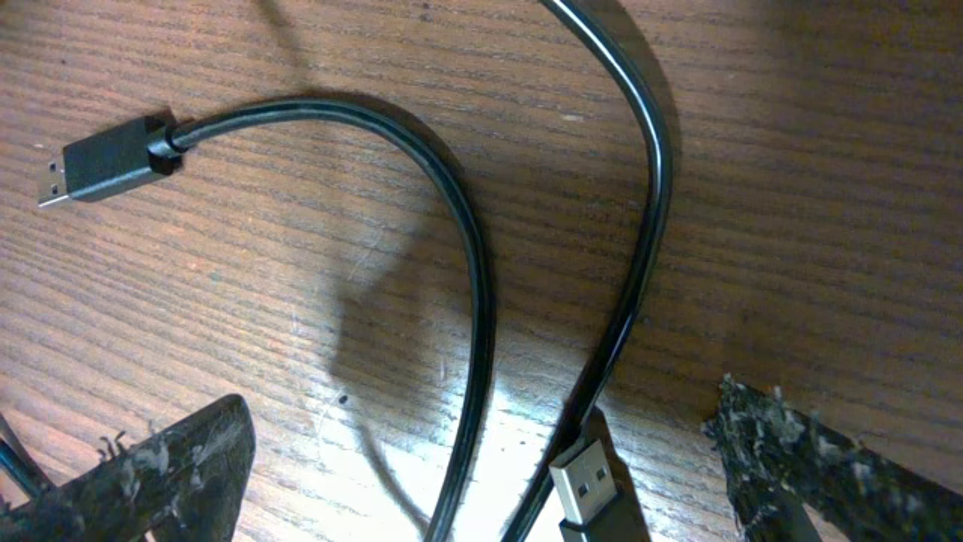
Operator: How do I get my jaws over to the black USB plug located at (128, 155)? Need all three directions. I need it in centimeters. Tell me briefly.
Robot: 8.3 cm left, 4.8 cm up and 4.3 cm forward, gripper frame.
